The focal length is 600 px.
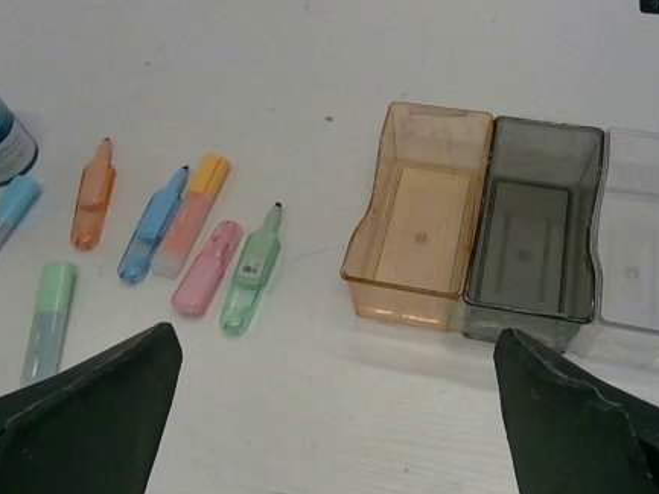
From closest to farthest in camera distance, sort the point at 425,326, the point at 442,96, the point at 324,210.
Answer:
the point at 425,326
the point at 324,210
the point at 442,96

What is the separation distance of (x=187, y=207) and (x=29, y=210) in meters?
0.153

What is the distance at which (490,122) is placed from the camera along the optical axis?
448 mm

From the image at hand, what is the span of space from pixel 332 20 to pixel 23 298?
1.300ft

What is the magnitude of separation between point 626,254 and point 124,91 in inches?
19.16

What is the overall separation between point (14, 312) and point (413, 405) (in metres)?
0.327

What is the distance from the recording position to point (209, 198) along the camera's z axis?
51.3 centimetres

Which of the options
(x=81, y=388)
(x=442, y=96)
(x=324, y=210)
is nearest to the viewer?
(x=81, y=388)

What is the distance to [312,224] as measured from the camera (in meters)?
0.496

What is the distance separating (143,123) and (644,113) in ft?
1.503

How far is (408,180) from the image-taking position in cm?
50.7

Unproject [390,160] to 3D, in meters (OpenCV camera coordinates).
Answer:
(0.050, -0.071, 0.489)

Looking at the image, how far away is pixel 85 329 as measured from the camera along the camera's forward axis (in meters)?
0.473

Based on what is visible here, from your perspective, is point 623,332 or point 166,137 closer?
point 623,332

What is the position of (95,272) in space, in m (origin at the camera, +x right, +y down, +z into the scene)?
(-0.192, 0.022, 0.499)

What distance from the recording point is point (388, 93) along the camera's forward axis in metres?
0.562

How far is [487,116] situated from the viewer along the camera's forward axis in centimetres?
44.7

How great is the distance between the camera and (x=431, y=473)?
0.382 metres

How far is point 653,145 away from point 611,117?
107 millimetres

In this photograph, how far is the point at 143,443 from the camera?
129mm

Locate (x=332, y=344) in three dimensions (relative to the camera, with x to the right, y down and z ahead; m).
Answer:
(0.003, 0.072, 0.439)

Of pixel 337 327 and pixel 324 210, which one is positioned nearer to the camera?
pixel 337 327
